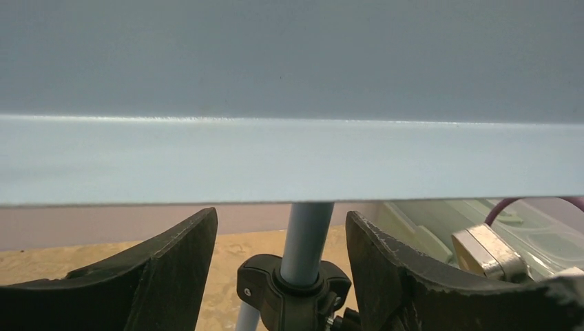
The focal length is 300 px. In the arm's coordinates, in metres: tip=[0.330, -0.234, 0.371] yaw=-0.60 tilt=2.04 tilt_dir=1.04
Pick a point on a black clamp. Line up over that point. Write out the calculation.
Black clamp: pixel (297, 308)
Going straight down, the gripper lands at: (273, 266)
Gap right in the picture ≈ 0.013 m
Gap up in the picture ≈ -0.021 m
Picture right, in the arm's axes = (cos(yaw), sin(yaw)) = (cos(-0.60), sin(-0.60)) = (0.825, -0.565)
Picture up, in the arm's axes = (-sin(yaw), cos(yaw)) = (0.565, 0.825)
Move = gap right × picture right + gap up × picture up = 0.013 × (0.825, -0.565) + (-0.021) × (0.565, 0.825) = (-0.001, -0.025) m
Target = tip + move = (0.330, -0.234) + (-0.001, -0.025) = (0.329, -0.259) m
Distance to move = √((-0.001)² + (-0.025)²) = 0.025 m
Already lined up (within 0.02 m)? 0.025 ≥ 0.02, so no
